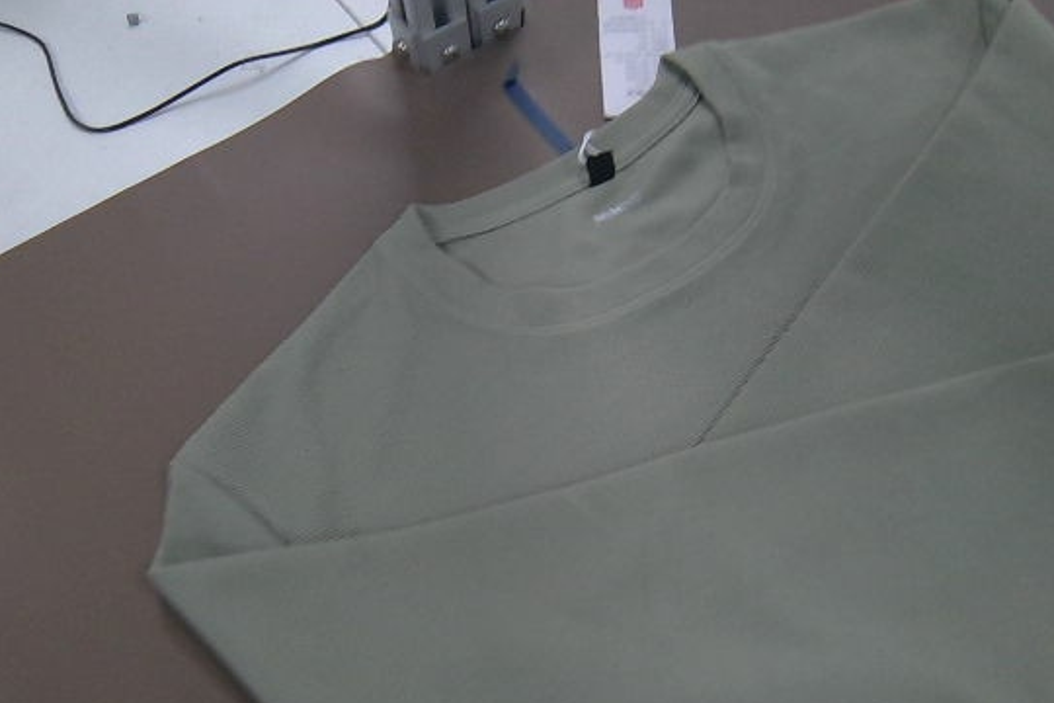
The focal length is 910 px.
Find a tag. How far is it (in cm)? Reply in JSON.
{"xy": [635, 65], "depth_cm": 48.3}
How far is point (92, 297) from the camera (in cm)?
43.5
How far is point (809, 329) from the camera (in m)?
0.403
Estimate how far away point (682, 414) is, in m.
0.391
